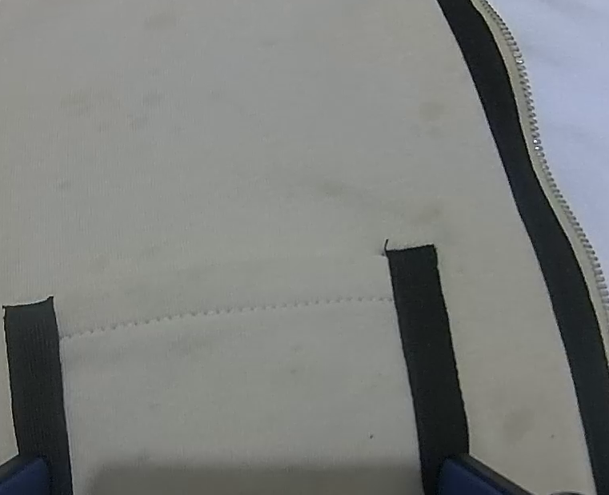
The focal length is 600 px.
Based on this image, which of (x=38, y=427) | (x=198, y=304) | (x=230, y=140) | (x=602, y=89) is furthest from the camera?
(x=602, y=89)

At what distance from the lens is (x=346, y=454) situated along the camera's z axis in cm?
14.2

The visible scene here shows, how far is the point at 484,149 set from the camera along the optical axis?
0.627 ft

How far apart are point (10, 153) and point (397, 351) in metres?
0.130

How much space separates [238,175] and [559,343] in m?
0.106

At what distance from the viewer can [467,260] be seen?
0.171 meters

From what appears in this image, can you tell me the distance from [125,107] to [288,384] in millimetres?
102

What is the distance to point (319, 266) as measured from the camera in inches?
6.49

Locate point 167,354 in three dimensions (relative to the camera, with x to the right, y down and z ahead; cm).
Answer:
(-3.5, 2.7, 14.8)

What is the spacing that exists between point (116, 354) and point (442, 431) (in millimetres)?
86

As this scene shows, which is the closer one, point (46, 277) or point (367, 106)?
point (46, 277)

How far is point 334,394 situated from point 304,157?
0.238 ft

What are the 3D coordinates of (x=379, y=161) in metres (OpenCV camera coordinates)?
(0.023, -0.027, 0.184)

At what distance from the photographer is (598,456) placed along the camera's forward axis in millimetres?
147

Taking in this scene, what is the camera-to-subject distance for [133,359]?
0.146 m

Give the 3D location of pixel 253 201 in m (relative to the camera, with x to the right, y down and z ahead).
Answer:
(-0.015, -0.013, 0.172)

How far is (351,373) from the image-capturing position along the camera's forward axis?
0.152 m

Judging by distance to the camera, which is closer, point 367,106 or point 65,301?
point 65,301

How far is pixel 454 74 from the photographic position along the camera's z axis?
0.673 feet

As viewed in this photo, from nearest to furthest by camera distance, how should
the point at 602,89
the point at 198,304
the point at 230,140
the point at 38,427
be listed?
1. the point at 38,427
2. the point at 198,304
3. the point at 230,140
4. the point at 602,89

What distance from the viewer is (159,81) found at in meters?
0.190

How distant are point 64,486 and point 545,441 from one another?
4.94 inches

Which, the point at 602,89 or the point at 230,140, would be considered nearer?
the point at 230,140
